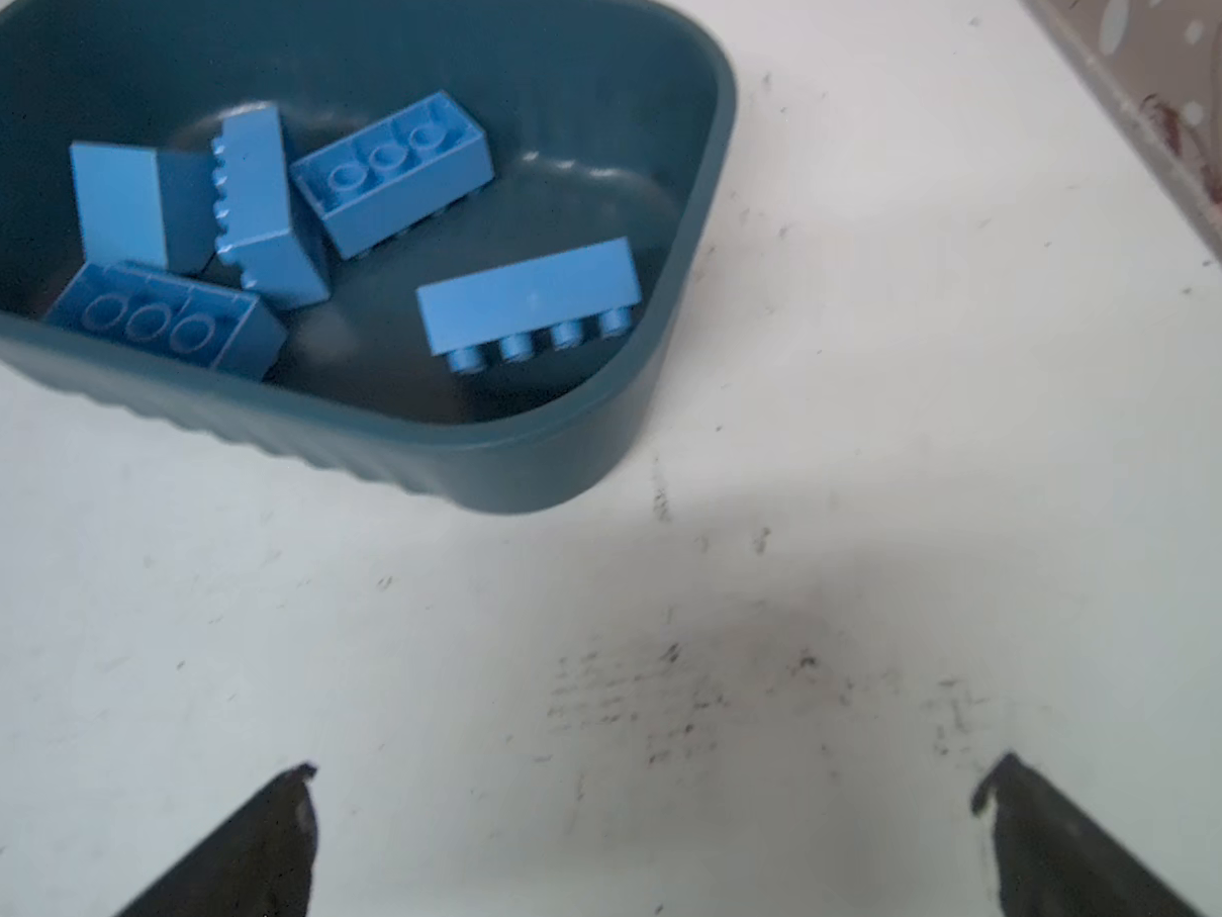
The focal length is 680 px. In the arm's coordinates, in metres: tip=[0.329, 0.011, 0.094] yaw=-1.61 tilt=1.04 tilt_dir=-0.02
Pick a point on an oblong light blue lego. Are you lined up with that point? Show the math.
Oblong light blue lego: at (198, 324)
Where the gripper would land if lowered vertically: (664, 833)
Error right in the image ≈ -0.143 m
Error up in the image ≈ 0.130 m
Image right, in the arm's axes = (cos(yaw), sin(yaw)) = (cos(-1.61), sin(-1.61)) = (-0.039, -0.999)
Image up, in the arm's axes = (-sin(yaw), cos(yaw)) = (0.999, -0.039)
Move = error right * image right + error up * image up = -0.143 * (-0.039, -0.999) + 0.130 * (0.999, -0.039) = (0.135, 0.138) m
New position = tip + move = (0.329, 0.011) + (0.135, 0.138) = (0.464, 0.149) m
Length of the move = sqrt(0.135^2 + 0.138^2) = 0.193 m
Lined up (within 0.02 m)? 0.193 >= 0.02, so no
